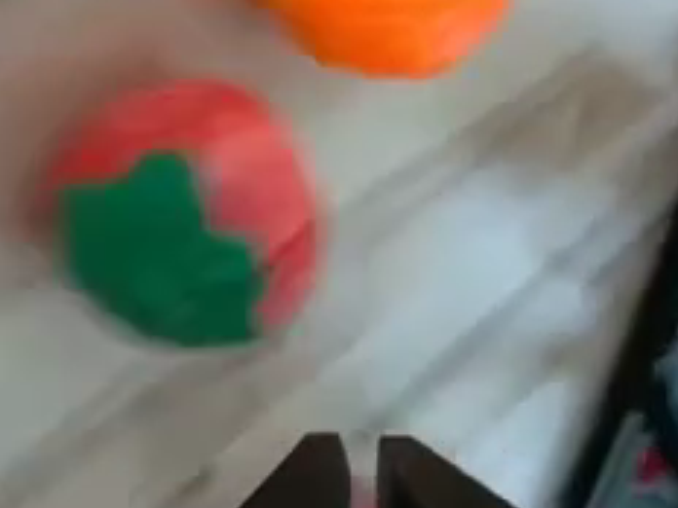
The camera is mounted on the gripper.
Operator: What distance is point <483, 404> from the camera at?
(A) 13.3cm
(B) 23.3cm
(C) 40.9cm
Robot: C
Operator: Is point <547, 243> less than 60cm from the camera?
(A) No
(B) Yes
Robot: B
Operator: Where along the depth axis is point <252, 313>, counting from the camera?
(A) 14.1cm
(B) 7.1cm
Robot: A
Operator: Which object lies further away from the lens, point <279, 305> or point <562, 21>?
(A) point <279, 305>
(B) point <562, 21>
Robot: B
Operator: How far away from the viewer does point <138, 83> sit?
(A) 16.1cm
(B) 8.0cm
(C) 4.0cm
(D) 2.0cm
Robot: A
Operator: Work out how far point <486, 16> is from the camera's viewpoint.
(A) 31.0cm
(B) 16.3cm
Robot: B
